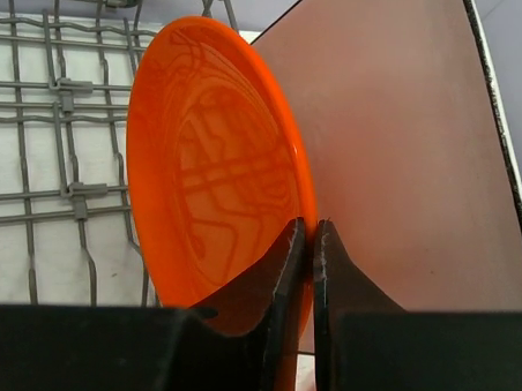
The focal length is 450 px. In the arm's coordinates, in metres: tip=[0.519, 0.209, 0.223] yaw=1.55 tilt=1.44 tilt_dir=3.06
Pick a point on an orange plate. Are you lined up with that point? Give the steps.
Orange plate: at (214, 164)
Spot straight below the gripper: (191, 342)
Gap right in the picture ≈ -0.027 m (measured in the arm's xy plane; from this camera angle, the point appears right of the landing spot)
Gap up in the picture ≈ 0.046 m
Picture right, in the arm's axes = (cos(yaw), sin(yaw)) = (cos(1.55), sin(1.55)) = (0.021, 1.000)
Picture up, in the arm's axes = (-sin(yaw), cos(yaw)) = (-1.000, 0.021)
Move = gap right · picture right + gap up · picture up = -0.027 · (0.021, 1.000) + 0.046 · (-1.000, 0.021) = (-0.047, -0.026) m
Goal = tip + move = (0.519, 0.209) + (-0.047, -0.026) = (0.472, 0.183) m
Length of the move = √((-0.047)² + (-0.026)²) = 0.054 m
Lined up (within 0.02 m)? 0.054 ≥ 0.02, so no
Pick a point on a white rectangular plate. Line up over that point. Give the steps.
White rectangular plate: at (410, 129)
Spot straight below the gripper: (191, 342)
Gap right in the picture ≈ 0.027 m
Gap up in the picture ≈ 0.036 m
Picture right, in the arm's axes = (cos(yaw), sin(yaw)) = (cos(1.55), sin(1.55)) = (0.021, 1.000)
Picture up, in the arm's axes = (-sin(yaw), cos(yaw)) = (-1.000, 0.021)
Move = gap right · picture right + gap up · picture up = 0.027 · (0.021, 1.000) + 0.036 · (-1.000, 0.021) = (-0.035, 0.028) m
Goal = tip + move = (0.519, 0.209) + (-0.035, 0.028) = (0.484, 0.237) m
Length of the move = √((-0.035)² + 0.028²) = 0.045 m
Lined up before the move (within 0.02 m)? 0.045 ≥ 0.02, so no
